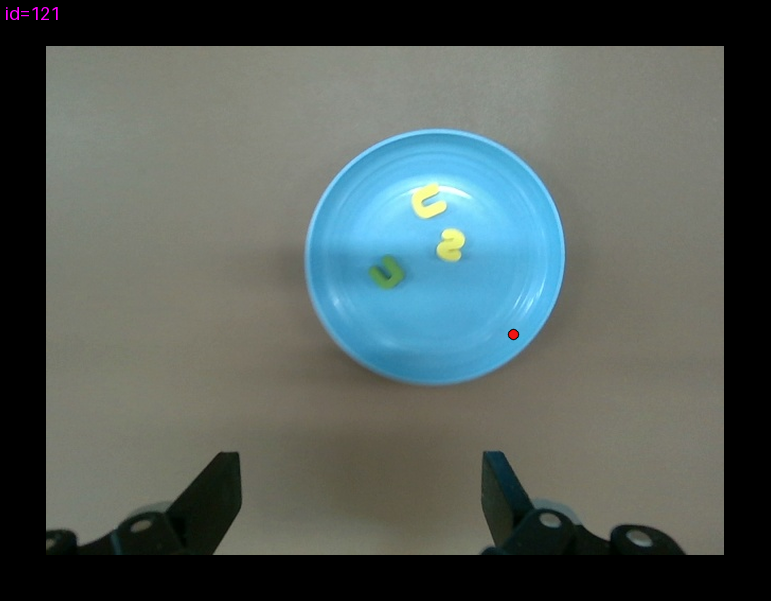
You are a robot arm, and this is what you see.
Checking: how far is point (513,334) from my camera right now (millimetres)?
332 mm.
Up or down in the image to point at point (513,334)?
Up.
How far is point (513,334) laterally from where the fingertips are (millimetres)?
Right by 111 mm.
